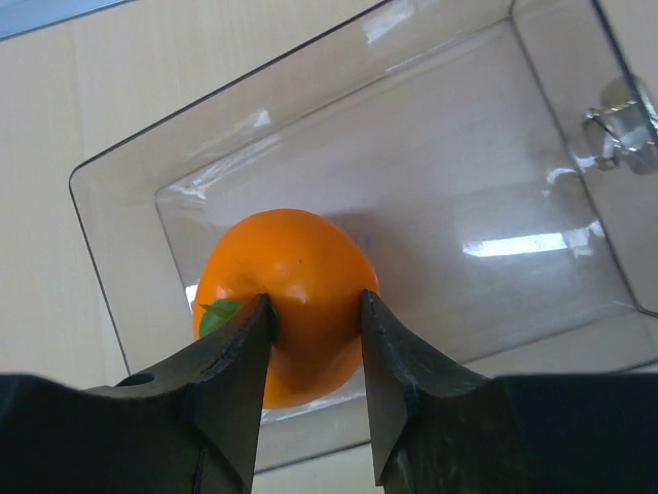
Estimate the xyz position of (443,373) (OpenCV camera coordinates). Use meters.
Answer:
(0.021, 0.023, 0.076)

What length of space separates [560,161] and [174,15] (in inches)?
9.26

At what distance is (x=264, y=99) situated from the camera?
0.229m

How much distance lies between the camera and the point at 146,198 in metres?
0.248

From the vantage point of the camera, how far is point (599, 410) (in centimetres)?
3.2

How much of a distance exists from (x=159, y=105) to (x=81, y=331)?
0.152 m

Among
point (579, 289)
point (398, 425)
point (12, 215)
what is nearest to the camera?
point (398, 425)

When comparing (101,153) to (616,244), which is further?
(101,153)

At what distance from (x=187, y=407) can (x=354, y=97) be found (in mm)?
192

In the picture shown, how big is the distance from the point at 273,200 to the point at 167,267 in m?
0.079

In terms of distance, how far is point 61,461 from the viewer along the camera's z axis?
38mm

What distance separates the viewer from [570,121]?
18.9 cm

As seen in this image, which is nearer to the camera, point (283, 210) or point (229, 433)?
point (229, 433)

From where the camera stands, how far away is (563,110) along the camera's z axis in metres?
0.191

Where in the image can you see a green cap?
[217,316]

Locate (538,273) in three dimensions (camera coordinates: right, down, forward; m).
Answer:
(0.101, 0.011, 0.196)

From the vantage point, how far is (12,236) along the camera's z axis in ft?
0.895

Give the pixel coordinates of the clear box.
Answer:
[463, 175]

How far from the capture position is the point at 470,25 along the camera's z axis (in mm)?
202
